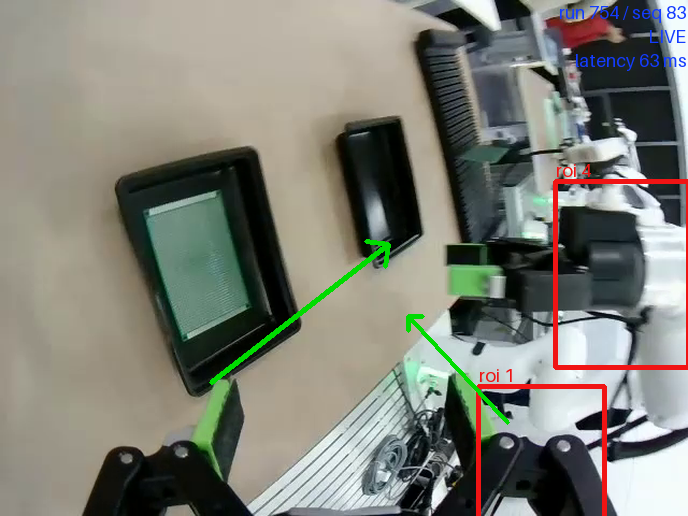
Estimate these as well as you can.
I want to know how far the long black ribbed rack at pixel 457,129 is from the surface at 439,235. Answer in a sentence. The Euclidean distance from the long black ribbed rack at pixel 457,129 to the surface at 439,235 measures 227 mm.
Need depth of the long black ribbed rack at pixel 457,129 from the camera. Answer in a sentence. From the viewpoint of this photo, the long black ribbed rack at pixel 457,129 is 732 mm away.
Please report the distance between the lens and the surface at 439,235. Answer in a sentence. In camera coordinates, the surface at 439,235 has a depth of 707 mm.
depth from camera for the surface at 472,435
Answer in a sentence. The camera is separated from the surface at 472,435 by 106 mm.
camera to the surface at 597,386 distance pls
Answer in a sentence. The surface at 597,386 sits 633 mm from the camera.
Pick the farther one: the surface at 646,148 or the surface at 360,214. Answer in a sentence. Of the surface at 646,148 and the surface at 360,214, the more remote from the camera is the surface at 646,148.
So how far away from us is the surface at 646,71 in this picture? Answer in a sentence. The depth of the surface at 646,71 is 3104 mm.
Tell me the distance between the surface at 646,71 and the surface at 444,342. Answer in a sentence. Between the surface at 646,71 and the surface at 444,342, the distance is 4611 mm.
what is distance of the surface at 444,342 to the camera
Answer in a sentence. Along the camera's viewing axis, the surface at 444,342 is 937 mm out.
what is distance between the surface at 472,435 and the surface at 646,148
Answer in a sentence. The actual distance between the surface at 472,435 and the surface at 646,148 is close to 5183 mm.
